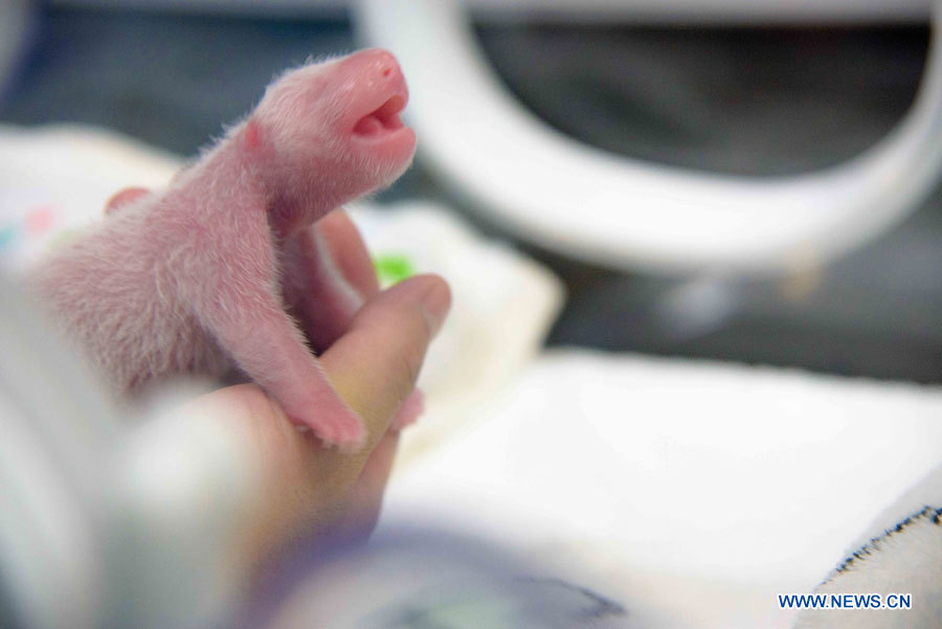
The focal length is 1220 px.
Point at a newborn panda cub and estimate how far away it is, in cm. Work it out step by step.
Position in the image: (241, 248)
Opposite edges: (109, 383), (401, 72)
Span in pixels = √((401 - 109)² + (383 - 72)²) = 427 px
Real span ≈ 12.0 cm
Depth = focal length × real span / span in pixels = 1220 × 12.0 / 427 = 34.3 cm
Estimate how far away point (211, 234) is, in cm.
34.2
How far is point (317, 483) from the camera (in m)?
0.331
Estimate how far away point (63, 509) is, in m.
0.229
